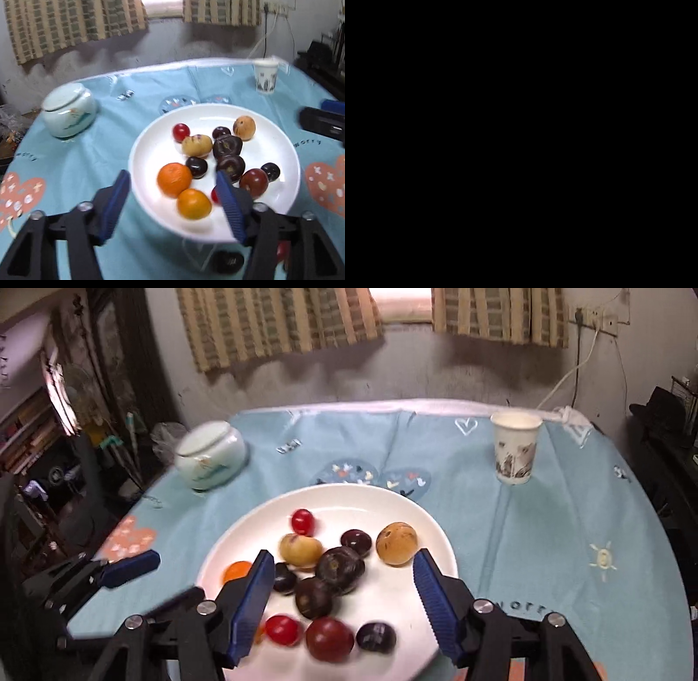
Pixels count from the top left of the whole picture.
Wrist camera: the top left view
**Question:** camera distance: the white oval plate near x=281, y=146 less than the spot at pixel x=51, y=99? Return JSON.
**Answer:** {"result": true}

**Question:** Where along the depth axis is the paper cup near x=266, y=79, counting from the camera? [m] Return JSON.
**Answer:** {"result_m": 0.377}

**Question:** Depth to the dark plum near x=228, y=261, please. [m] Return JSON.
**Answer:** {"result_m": 0.149}

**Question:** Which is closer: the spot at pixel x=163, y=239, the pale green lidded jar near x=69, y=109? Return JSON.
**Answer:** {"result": "spot at pixel x=163, y=239"}

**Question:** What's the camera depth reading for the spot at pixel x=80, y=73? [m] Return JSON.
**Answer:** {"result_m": 0.946}

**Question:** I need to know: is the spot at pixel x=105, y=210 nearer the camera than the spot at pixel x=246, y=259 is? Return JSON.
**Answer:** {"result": true}

